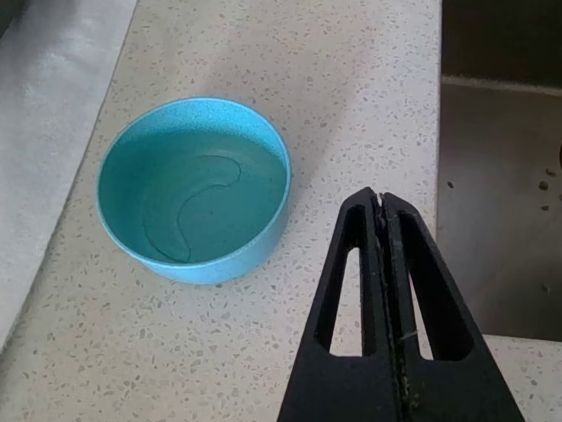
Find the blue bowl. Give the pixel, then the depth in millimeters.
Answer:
[193, 188], 348 millimeters

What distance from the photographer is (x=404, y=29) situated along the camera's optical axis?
1.351ft

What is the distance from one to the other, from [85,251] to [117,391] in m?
0.10

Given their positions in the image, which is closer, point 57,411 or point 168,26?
point 57,411

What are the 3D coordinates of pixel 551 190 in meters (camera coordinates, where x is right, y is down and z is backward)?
(0.339, -0.027, -0.595)

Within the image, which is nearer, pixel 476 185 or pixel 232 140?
pixel 232 140

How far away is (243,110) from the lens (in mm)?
314

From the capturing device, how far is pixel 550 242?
1.854 feet

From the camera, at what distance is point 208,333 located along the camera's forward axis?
31.1 cm

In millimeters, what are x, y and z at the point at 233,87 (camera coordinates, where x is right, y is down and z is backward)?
(-35, -96, -397)

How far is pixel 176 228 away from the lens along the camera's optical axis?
34.0cm

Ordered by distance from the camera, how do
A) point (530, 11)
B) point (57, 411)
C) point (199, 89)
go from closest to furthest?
point (57, 411) → point (199, 89) → point (530, 11)

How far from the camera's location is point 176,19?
1.421 ft

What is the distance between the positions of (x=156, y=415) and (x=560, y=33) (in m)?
0.60

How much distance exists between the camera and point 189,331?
31.3cm

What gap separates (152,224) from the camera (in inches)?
13.20

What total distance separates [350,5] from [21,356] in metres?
0.36

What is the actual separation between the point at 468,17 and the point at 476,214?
235 mm
